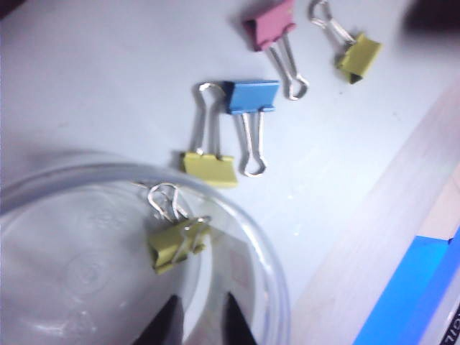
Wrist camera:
> If you cut the photo vertically between the yellow clip at x=356, y=60 and the stray teal binder clip at x=251, y=97, would the stray teal binder clip at x=251, y=97 be on the left-hand piece?
yes
> Would a rightward sideways sweep of the gripper, in the camera's view, be the direction that could clip the yellow clip at x=356, y=60?
yes
